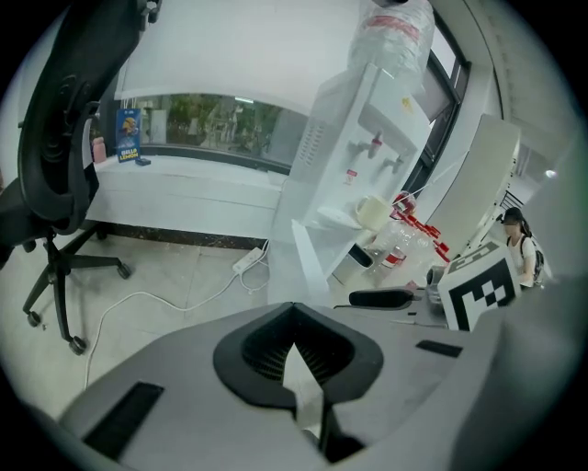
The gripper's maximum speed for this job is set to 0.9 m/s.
1. How far is it from the spot at pixel (346, 269) over to the power strip at (245, 266) in centimeters? No need to be exact. Answer in a sentence.
The segment joining the spot at pixel (346, 269) and the power strip at (245, 266) has a length of 56 cm.
2. Is the spot at pixel (239, 280) or is the spot at pixel (312, 168) the farther one from the camera? Answer in a sentence.
Looking at the spot at pixel (239, 280) and the spot at pixel (312, 168), the one further back is the spot at pixel (239, 280).
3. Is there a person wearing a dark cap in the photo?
Yes, on the right side.
4. Which one is more distant from the lens: the spot at pixel (382, 203) or the power strip at (245, 266)? Answer in a sentence.
Checking the spot at pixel (382, 203) against the power strip at (245, 266), the farther from the camera turns out to be the power strip at (245, 266).
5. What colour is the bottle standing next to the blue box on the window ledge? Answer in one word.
Pink
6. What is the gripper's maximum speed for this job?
The gripper's maximum speed is 0.9 m/s.
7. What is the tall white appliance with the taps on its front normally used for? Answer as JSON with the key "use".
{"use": "dispensing drinking water"}
